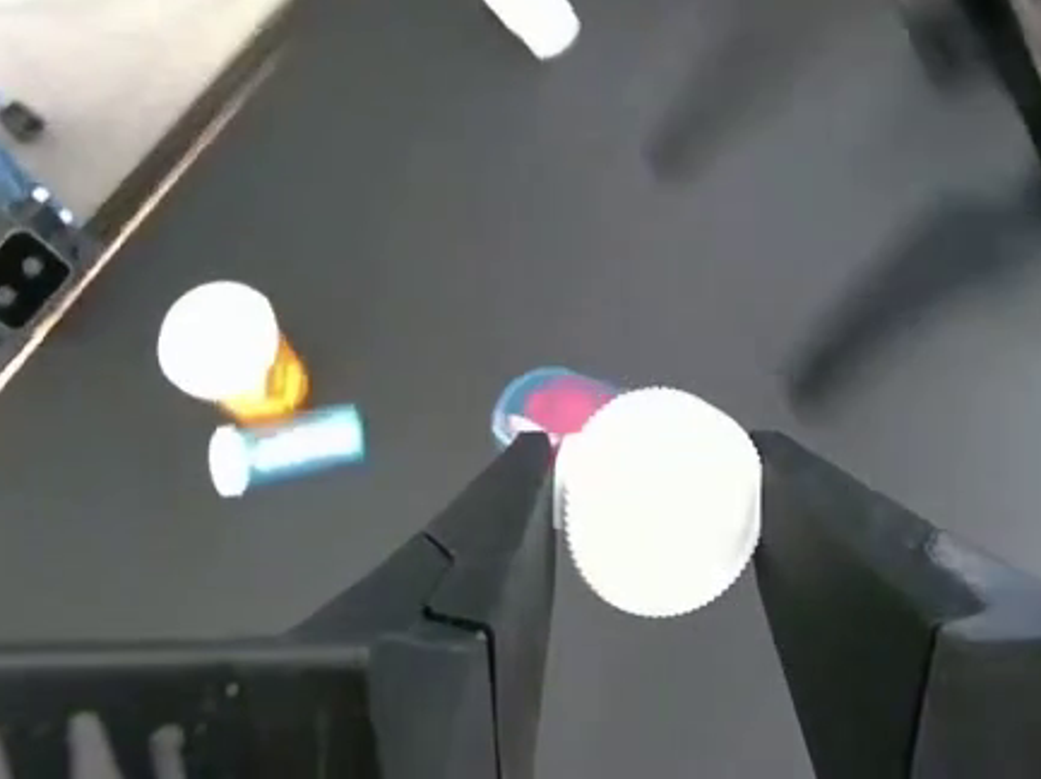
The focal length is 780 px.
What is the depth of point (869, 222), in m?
0.43
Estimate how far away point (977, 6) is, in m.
0.15
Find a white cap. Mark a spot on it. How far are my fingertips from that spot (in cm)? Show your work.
Where the fingertips would meet: at (674, 478), depth ≈ 10.9 cm
White cap: at (657, 470), depth ≈ 9.1 cm
Forward = object depth - fingertip depth = 9.1 - 10.9 = -1.8 cm
Right of the fingertips ≈ -0.4 cm
Down from the fingertips ≈ -0.4 cm
Distance = sqrt(forward^2 + right^2 + down^2) = sqrt((-1.8)^2 + (-0.4)^2 + (-0.4)^2) = 1.9 cm
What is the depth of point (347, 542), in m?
0.35
